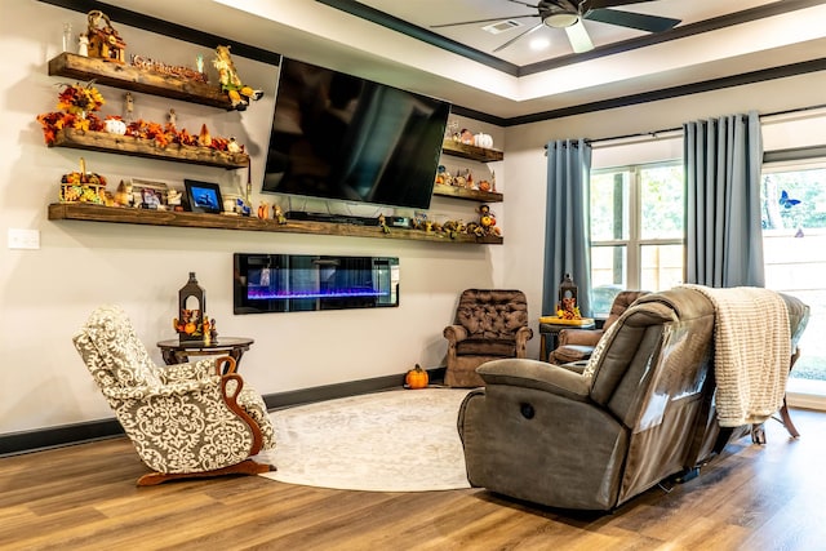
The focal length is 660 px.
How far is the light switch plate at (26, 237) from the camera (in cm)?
394.9
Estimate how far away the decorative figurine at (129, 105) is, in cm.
434.8
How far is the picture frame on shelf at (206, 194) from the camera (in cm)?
462.5
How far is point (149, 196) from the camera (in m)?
4.37
